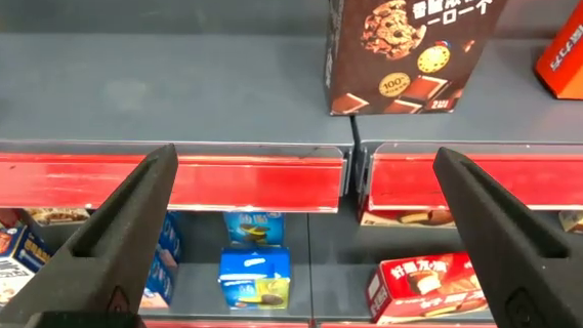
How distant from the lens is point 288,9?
1.172 ft

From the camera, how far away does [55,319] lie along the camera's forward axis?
0.193ft

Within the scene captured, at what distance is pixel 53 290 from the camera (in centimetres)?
6.6

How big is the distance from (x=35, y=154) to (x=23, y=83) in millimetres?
86

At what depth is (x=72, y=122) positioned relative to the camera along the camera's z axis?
0.238 m

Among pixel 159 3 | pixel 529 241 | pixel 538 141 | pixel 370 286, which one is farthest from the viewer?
pixel 370 286

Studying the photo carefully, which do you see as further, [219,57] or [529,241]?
[219,57]

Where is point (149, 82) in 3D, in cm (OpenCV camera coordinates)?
(-11.6, -6.7, 27.1)

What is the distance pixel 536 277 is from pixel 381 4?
0.522 feet

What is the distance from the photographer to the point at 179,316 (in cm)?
52.6

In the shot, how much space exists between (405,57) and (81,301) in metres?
0.206

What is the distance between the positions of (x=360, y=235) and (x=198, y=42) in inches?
17.84

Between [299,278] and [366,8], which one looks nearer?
[366,8]

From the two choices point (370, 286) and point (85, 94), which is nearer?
point (85, 94)

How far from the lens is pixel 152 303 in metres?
0.518

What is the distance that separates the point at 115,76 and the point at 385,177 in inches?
9.10

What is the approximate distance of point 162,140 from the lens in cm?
22.8

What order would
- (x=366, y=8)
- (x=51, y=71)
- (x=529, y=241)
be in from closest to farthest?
(x=529, y=241), (x=366, y=8), (x=51, y=71)

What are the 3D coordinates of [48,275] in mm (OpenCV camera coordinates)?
(-51, 24, 69)

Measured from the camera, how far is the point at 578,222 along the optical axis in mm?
595

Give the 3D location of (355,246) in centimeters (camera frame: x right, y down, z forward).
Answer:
(11.6, 15.1, 61.2)

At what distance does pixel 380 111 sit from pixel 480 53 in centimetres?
6.9

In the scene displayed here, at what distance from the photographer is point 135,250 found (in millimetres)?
86
